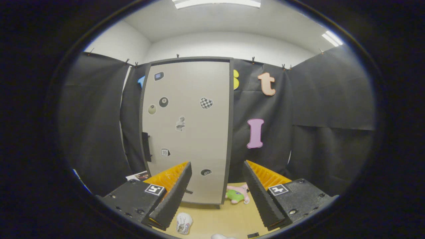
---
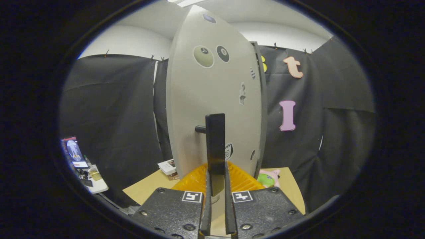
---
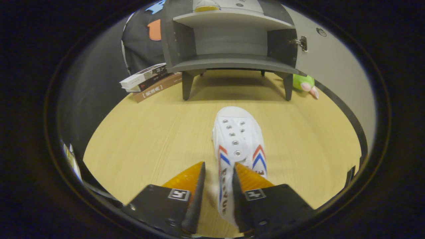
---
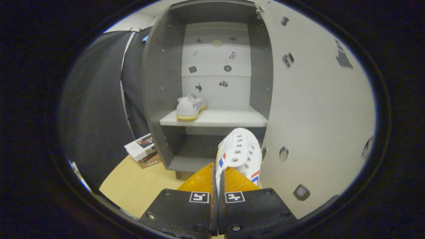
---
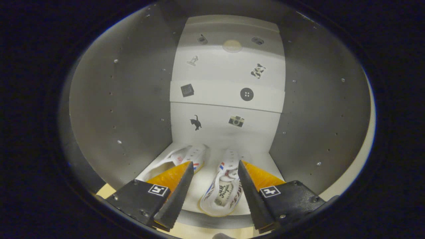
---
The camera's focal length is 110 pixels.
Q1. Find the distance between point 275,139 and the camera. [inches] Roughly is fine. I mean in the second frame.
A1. about 32 inches

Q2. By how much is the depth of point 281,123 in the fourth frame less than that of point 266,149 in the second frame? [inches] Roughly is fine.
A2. 24 inches

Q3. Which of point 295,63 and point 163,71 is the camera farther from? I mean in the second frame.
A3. point 163,71

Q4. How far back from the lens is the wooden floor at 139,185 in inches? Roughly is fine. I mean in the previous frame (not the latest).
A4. about 12 inches

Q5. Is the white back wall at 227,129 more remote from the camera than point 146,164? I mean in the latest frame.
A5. yes

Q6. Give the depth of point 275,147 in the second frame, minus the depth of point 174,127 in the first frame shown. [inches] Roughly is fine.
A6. 16 inches

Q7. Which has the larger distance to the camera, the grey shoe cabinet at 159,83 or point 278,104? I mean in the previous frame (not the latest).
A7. the grey shoe cabinet at 159,83

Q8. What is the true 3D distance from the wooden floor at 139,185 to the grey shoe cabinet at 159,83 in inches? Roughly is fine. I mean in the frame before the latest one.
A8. about 21 inches

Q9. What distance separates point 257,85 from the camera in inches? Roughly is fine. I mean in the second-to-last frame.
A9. about 15 inches

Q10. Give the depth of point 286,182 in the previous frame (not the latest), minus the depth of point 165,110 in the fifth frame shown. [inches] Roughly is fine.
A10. -5 inches

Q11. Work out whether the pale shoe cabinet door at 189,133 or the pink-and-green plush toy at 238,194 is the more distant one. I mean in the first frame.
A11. the pink-and-green plush toy

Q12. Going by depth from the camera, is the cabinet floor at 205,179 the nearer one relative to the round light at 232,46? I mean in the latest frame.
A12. yes

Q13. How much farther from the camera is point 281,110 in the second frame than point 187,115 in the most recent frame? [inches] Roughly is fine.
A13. 18 inches

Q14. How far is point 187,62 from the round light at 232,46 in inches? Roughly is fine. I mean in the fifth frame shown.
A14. about 6 inches

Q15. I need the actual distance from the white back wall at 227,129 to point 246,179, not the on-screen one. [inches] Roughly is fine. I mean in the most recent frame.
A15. about 8 inches

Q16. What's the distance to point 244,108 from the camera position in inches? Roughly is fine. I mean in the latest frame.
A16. about 11 inches

